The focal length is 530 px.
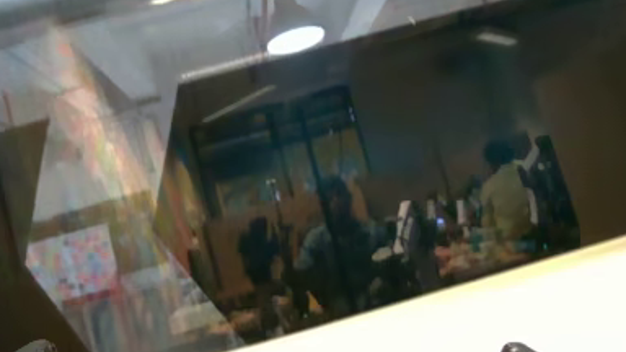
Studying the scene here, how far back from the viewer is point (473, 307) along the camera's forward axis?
2.664ft

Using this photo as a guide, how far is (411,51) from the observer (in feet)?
2.764

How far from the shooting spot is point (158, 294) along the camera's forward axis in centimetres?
78.3

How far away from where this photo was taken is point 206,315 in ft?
2.584

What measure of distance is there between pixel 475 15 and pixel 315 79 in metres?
0.273

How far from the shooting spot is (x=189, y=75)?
0.807 metres

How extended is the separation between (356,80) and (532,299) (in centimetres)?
42.0

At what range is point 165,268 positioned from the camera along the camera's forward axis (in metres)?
0.786

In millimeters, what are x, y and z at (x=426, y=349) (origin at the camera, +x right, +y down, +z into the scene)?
(159, 246, 760)

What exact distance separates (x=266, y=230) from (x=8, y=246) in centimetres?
39.5

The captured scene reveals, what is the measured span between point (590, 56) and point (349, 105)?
1.287 ft

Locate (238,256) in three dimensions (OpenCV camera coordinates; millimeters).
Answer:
(-114, 122, 797)

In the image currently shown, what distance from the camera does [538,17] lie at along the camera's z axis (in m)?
0.867

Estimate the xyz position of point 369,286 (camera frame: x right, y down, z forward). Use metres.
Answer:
(0.084, 0.167, 0.813)

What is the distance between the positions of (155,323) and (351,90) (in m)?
0.465

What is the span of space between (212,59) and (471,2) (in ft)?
1.372

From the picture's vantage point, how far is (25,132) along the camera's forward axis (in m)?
0.781

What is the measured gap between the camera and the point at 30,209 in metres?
0.775
